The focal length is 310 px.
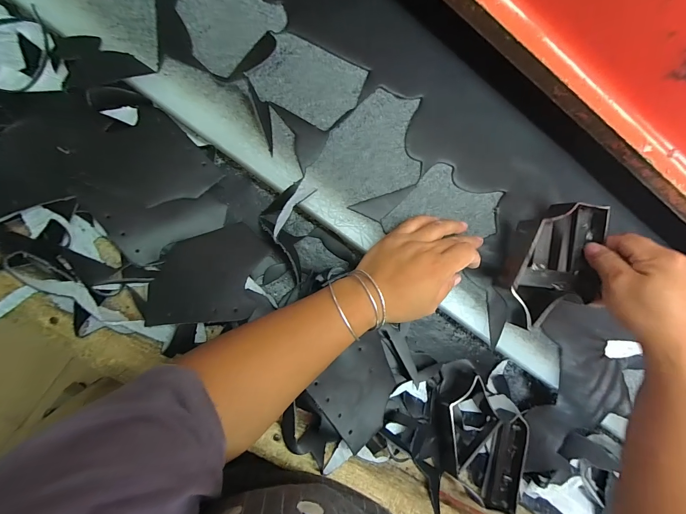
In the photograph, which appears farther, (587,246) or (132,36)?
(587,246)

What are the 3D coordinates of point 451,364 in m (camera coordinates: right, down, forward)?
(0.141, 0.140, 0.408)

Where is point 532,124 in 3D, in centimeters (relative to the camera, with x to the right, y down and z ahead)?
(22.7, -15.8, 37.6)

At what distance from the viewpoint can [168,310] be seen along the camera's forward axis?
303mm

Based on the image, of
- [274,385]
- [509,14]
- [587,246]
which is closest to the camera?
[274,385]

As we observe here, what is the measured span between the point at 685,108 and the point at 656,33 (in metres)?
0.081

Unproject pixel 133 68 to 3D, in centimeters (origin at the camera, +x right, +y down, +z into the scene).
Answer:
(-20.1, -18.1, 30.2)

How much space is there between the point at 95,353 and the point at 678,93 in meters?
0.560

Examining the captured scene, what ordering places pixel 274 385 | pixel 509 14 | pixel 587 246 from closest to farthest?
pixel 274 385, pixel 509 14, pixel 587 246

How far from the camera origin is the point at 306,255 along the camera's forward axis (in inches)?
14.53

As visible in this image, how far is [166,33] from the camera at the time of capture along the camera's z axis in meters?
0.305

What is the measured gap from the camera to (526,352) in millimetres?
381

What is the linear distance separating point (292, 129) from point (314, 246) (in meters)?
0.129

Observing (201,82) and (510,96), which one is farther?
(510,96)

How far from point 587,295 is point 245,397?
0.364m

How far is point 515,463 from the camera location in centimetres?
37.7

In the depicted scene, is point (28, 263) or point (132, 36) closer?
point (28, 263)

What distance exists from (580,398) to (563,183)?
0.883 feet

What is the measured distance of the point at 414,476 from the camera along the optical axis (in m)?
0.371

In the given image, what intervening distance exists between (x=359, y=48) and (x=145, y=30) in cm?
21.1

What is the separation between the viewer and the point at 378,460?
344mm

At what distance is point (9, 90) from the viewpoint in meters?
0.293

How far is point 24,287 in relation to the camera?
0.256 meters
